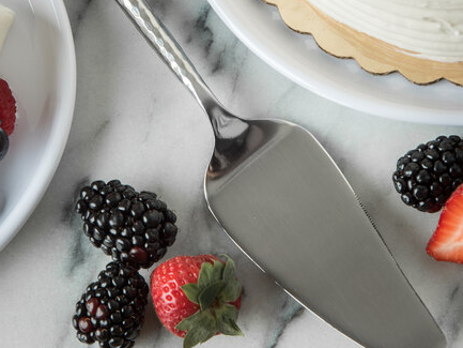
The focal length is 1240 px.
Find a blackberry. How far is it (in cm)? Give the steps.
Pixel: (126, 223)
Edge pixels: (80, 195), (167, 246)
Span in pixels = √((167 - 80)² + (246 - 195)²) = 101 px
Actual span ≈ 3.5 cm
Distance = focal length × actual span / span in pixels = 1240 × 3.5 / 101 = 43.0 cm
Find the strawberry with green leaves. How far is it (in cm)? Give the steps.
Pixel: (197, 297)
Edge pixels: (159, 265), (242, 334)
Span in pixels = √((242 - 159)² + (334 - 265)²) = 108 px
Actual span ≈ 3.7 cm
Distance = focal length × actual span / span in pixels = 1240 × 3.7 / 108 = 42.5 cm
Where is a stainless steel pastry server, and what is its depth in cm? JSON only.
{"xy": [261, 167], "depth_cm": 43.6}
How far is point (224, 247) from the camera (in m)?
0.451
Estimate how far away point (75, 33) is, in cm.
46.6
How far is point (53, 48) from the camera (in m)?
0.450
